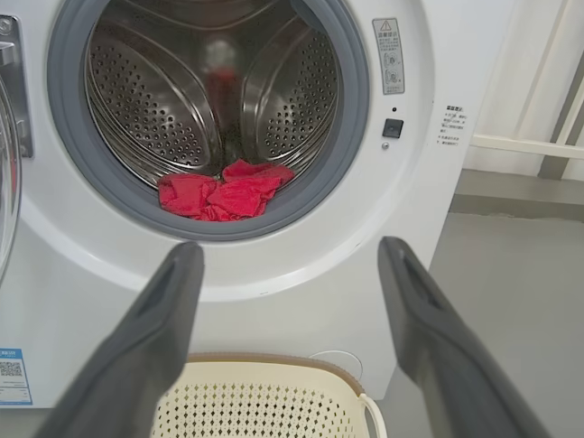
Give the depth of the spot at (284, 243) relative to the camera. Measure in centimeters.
It's roughly 57.3 cm from the lens.
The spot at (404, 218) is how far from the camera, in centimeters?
Approximately 55.7 cm.
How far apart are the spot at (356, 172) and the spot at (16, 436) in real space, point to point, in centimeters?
About 59.2 cm apart.
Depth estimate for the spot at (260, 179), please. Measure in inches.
It's roughly 23.2 in from the lens.
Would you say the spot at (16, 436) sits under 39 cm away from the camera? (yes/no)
No.
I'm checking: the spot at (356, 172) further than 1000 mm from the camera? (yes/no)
No.
